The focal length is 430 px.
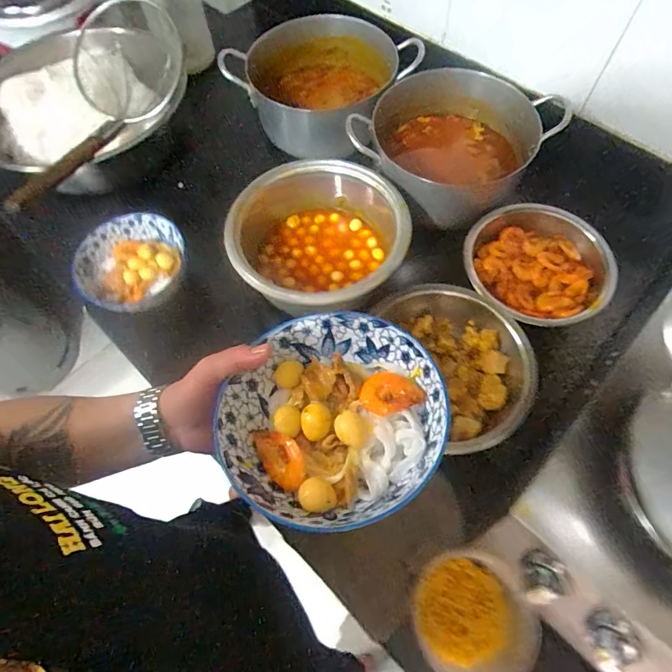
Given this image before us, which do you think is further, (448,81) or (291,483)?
(448,81)

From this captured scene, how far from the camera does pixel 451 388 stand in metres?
0.624

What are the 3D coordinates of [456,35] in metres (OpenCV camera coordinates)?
(0.288, -0.718, 1.019)

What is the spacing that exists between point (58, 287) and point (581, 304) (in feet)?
4.132

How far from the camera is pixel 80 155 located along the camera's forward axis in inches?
27.90

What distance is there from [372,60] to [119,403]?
84.0 centimetres

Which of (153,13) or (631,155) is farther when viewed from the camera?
(153,13)

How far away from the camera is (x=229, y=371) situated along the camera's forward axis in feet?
1.114

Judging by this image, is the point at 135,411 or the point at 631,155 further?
the point at 631,155

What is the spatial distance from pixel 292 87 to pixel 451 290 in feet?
1.962

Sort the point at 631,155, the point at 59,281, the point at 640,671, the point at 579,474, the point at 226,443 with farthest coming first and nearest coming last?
the point at 59,281 > the point at 631,155 > the point at 579,474 > the point at 640,671 > the point at 226,443

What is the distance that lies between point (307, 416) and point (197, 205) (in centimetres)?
68.7

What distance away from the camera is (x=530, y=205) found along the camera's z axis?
2.302 ft

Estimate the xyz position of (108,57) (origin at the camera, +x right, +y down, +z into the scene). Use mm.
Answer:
(-460, -564, 862)

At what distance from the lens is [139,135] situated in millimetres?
742

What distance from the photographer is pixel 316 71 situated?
889 mm

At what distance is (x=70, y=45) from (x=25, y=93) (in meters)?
0.127

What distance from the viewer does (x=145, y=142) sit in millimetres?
739

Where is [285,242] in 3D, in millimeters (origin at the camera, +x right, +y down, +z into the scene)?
(-87, -162, 739)

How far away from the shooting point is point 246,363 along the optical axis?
0.339 meters

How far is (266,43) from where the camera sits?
82.3cm

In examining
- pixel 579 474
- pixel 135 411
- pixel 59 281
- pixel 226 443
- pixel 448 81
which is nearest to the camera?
pixel 226 443

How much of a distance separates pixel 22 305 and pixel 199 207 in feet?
2.193
